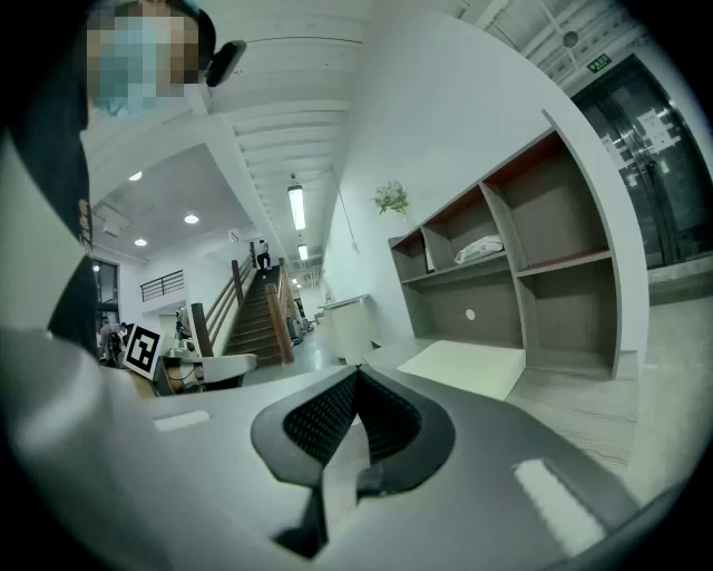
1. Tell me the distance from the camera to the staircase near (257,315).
The range from the camera to the staircase near (257,315) is 10.5 ft.
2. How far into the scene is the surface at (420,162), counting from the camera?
From the lens, the surface at (420,162) is about 2.3 ft away.
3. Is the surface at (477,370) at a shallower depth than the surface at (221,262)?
yes
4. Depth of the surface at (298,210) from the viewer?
The surface at (298,210) appears at a camera distance of 7.8 ft.
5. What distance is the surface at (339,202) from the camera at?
Seen from the camera, the surface at (339,202) lies at a depth of 7.1 ft.
